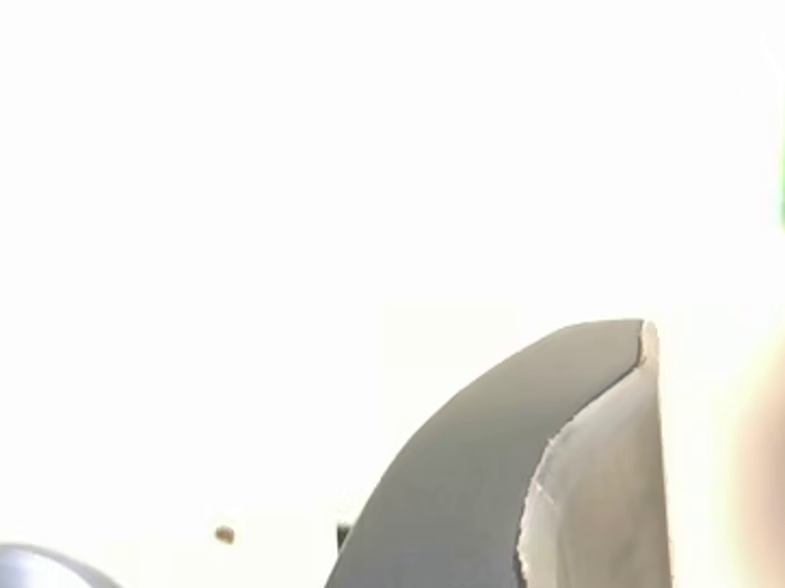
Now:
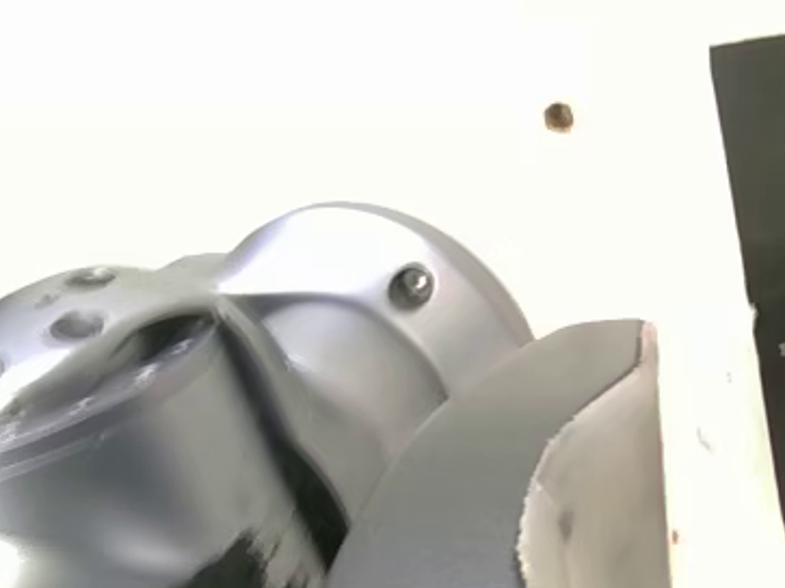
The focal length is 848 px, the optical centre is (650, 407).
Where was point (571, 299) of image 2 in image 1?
out of view
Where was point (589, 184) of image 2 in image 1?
[241, 584]
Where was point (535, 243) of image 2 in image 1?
out of view
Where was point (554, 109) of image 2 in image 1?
[223, 530]
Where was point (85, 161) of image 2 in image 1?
out of view
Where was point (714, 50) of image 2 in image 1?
[340, 526]
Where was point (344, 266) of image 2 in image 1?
out of view
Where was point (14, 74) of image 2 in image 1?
out of view
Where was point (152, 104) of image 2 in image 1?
out of view
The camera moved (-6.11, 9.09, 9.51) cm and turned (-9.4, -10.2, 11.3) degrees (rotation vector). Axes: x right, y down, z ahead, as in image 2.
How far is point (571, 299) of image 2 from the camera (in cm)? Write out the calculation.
Match in image 1: out of view, so can't triangulate
Depth ≈ 24.1 cm
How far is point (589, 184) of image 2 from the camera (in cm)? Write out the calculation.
Match in image 1: (241, 584)
Lens distortion: small
Corrected for the turn = (241, 584) rotated by (9.4, 10.2, -11.3) degrees = (446, 492)
Shift in y = 492 − 184 = 308 px
Pixels from centre = 492 − 407 = 85 px
Depth = (focal length × move down − pixels from centre × move ahead) ÷ shift = (848 × 9.09 − 85 × 9.51) ÷ 308 = (7708.32 − 808.35) ÷ 308 = 6899.97 ÷ 308 = 22.4 cm
